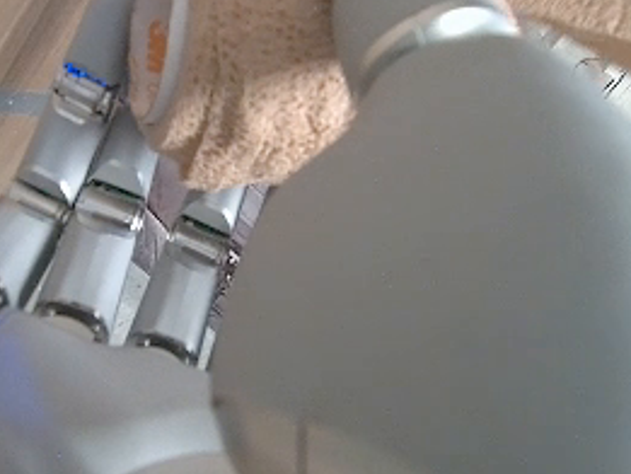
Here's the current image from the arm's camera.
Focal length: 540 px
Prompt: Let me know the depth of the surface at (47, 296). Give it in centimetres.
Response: ~10.4 cm

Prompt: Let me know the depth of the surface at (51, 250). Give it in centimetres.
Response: ~10.7 cm

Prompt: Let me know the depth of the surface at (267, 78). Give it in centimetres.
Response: ~10.2 cm

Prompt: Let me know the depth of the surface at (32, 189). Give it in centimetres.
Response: ~10.7 cm

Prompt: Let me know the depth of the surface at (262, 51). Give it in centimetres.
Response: ~10.0 cm

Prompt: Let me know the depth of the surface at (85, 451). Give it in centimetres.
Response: ~5.3 cm

